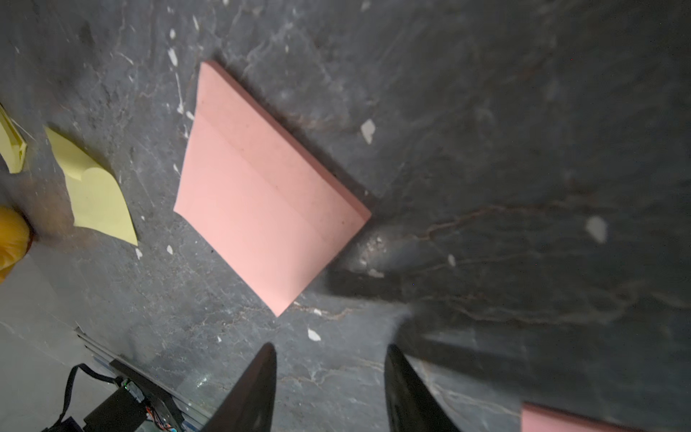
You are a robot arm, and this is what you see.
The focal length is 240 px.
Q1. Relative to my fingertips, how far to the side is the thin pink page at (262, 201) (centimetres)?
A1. Roughly 3.0 cm left for the thin pink page at (262, 201).

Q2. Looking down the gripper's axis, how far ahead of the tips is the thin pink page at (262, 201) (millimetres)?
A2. 30 mm in the pointing direction.

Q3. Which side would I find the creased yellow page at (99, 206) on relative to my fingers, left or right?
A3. From what I can see, left.

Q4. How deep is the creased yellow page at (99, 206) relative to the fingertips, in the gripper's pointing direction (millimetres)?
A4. The creased yellow page at (99, 206) is 110 mm ahead.

